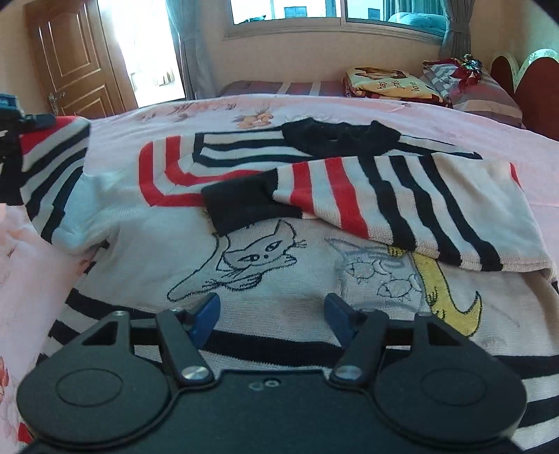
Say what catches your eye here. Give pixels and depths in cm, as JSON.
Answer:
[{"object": "cat motif", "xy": [252, 262], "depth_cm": 18.7}, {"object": "small striped knit sweater", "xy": [279, 251], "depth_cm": 19.1}, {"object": "pink floral bedsheet", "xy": [454, 115], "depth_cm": 37.2}]

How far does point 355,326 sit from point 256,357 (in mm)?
75

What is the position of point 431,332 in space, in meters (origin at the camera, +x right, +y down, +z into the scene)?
(0.055, 0.033, 0.075)

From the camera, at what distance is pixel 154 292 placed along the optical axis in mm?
178

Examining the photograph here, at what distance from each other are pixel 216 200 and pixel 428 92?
50.86 inches

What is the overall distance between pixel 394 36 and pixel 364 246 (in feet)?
6.14

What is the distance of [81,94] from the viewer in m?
1.43

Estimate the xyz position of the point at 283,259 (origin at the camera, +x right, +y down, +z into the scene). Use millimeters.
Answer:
(7, 16, 186)

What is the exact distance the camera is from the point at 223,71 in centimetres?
162.5

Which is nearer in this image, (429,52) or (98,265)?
(98,265)

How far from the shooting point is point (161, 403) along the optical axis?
4.4cm

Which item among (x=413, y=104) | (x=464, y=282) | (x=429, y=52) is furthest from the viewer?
(x=429, y=52)

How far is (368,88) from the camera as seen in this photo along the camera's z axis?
1.03 m

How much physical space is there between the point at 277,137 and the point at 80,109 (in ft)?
7.08

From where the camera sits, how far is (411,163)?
25.2 centimetres

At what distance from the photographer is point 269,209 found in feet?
0.71

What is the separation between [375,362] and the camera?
2.40 inches

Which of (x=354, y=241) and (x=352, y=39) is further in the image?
(x=352, y=39)
